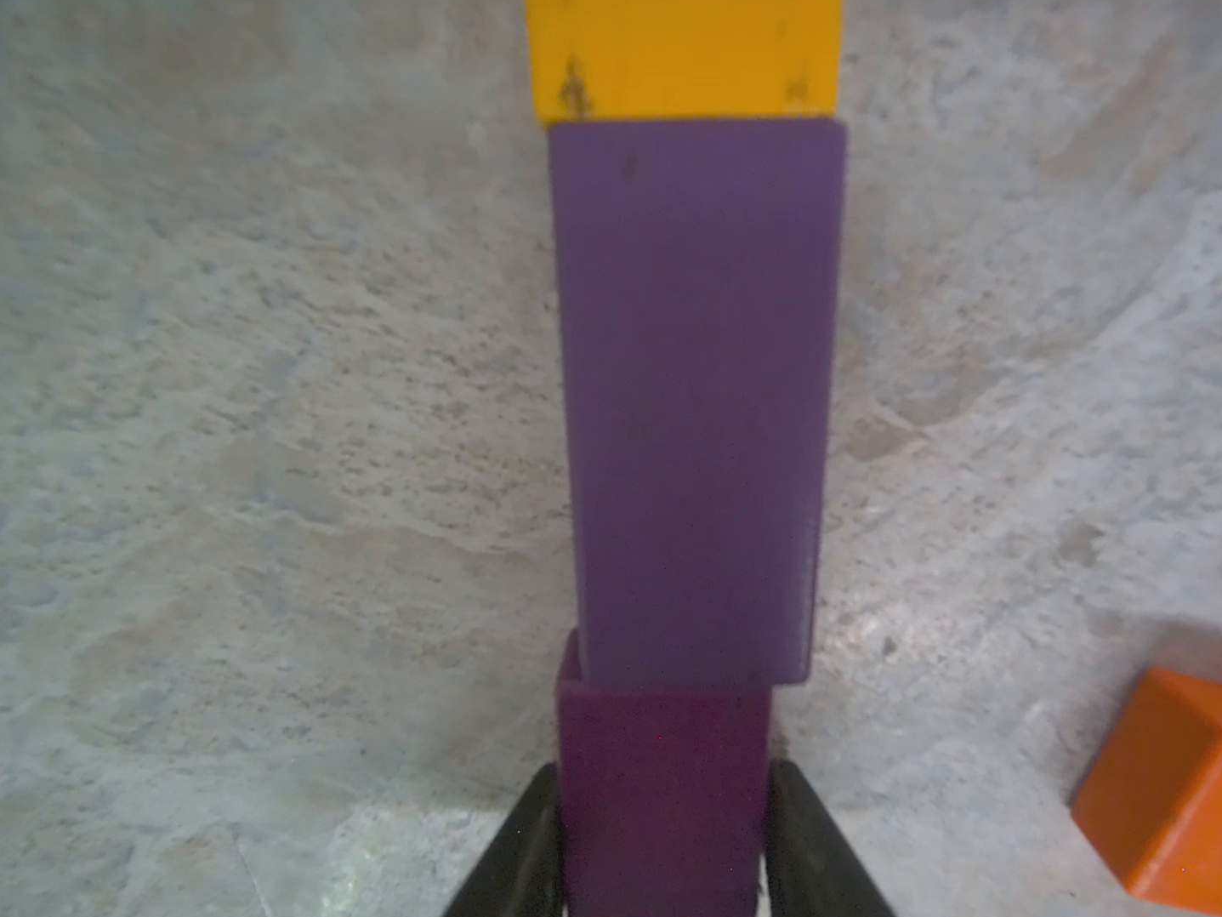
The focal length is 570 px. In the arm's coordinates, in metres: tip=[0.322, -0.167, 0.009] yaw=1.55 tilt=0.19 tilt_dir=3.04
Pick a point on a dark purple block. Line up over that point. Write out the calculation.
Dark purple block: pixel (664, 743)
Spot straight below the gripper: (670, 782)
Gap right in the image ≈ 0.000 m
Gap up in the image ≈ 0.020 m
Image right, in the arm's axes = (cos(yaw), sin(yaw)) = (cos(1.55), sin(1.55)) = (0.021, 1.000)
Image up, in the arm's axes = (-sin(yaw), cos(yaw)) = (-1.000, 0.021)
Move = gap right * image right + gap up * image up = 0.000 * (0.021, 1.000) + 0.020 * (-1.000, 0.021) = (-0.020, 0.000) m
Target = tip + move = (0.322, -0.167) + (-0.020, 0.000) = (0.302, -0.167) m
Distance to move = sqrt((-0.020)^2 + 0.000^2) = 0.02000 m
Already lined up (within 0.02 m)? 0.02000 >= 0.02, so no
